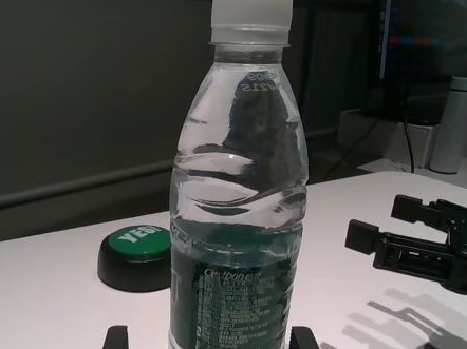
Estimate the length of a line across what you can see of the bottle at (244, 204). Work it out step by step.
Actual size: about 6.2 cm
Edge pixels: (169, 203), (305, 206)
Apparent size = sqrt((305 - 169)^2 + (206 - 203)^2) = 136 px
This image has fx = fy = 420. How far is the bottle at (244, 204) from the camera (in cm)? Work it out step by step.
Depth = focal length * actual size / apparent size = 420 * 6.2 / 136 = 19.1 cm
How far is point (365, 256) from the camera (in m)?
0.454
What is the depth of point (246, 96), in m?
0.166
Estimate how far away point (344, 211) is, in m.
0.570
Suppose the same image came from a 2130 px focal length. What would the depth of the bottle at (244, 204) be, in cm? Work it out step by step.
Depth = focal length * actual size / apparent size = 2130 * 6.2 / 136 = 97.1 cm
